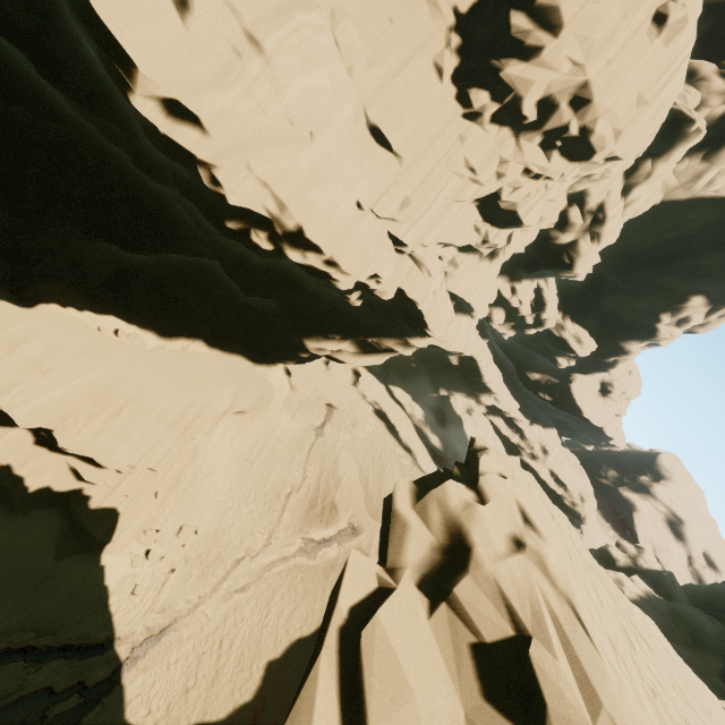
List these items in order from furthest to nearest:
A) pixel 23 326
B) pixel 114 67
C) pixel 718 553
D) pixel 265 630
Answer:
pixel 718 553
pixel 265 630
pixel 23 326
pixel 114 67

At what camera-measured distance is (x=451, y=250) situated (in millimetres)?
19125

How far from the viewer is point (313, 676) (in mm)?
3959

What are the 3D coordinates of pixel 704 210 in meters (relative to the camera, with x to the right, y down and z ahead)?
(28.74, -12.82, 30.50)

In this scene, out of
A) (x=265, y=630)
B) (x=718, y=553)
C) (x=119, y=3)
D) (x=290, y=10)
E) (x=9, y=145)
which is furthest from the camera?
(x=718, y=553)

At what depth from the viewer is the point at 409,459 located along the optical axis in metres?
34.7

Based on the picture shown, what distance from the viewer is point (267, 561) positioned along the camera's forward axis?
21422mm

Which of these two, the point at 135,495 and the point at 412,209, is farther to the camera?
the point at 135,495

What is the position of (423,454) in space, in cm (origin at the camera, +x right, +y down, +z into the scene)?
(595, 906, 3556)

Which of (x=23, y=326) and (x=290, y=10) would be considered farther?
(x=23, y=326)

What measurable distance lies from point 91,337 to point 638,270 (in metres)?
45.4

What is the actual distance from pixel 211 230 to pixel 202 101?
17.9 ft

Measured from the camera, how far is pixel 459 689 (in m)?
4.29

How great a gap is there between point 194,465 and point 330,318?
1205 cm

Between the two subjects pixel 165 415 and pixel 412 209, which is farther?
pixel 165 415

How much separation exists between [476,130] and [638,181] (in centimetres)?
1722

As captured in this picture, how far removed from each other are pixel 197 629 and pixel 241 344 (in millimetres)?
16945

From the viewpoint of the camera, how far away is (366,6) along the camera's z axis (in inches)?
402

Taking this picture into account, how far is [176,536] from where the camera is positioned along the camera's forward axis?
19391 millimetres

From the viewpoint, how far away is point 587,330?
4106 centimetres

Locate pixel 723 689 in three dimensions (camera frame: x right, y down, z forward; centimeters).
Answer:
(2266, 2052, 2277)

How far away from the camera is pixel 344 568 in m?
5.07

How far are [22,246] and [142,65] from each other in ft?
40.4
